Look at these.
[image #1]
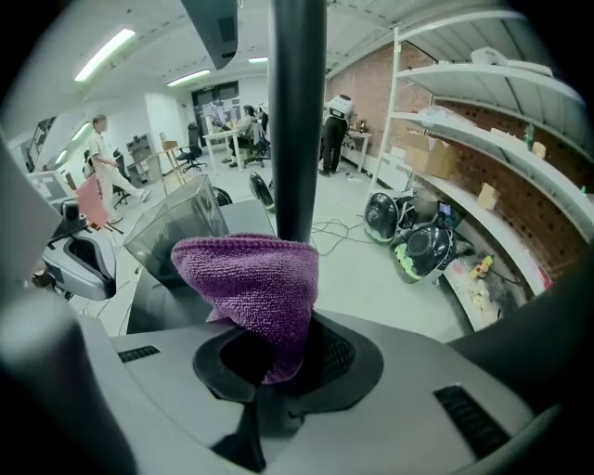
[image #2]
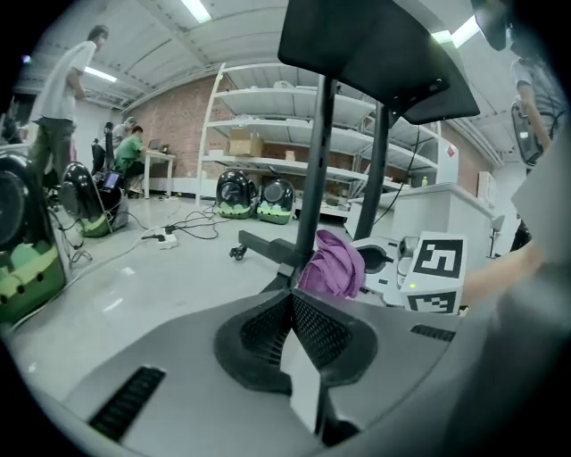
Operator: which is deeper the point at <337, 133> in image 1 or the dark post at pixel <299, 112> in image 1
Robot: point at <337, 133> in image 1
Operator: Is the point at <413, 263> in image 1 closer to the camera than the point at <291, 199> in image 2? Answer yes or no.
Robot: Yes.
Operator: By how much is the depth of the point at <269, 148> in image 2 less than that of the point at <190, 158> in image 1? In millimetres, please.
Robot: 663
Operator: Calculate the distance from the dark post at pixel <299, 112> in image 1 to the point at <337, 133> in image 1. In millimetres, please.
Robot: 2433
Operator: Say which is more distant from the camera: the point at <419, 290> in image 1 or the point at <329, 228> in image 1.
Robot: point at <329, 228> in image 1
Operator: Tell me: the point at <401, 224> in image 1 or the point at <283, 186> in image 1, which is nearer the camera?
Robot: point at <283, 186> in image 1
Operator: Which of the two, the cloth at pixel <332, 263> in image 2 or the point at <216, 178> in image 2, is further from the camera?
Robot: point at <216, 178> in image 2
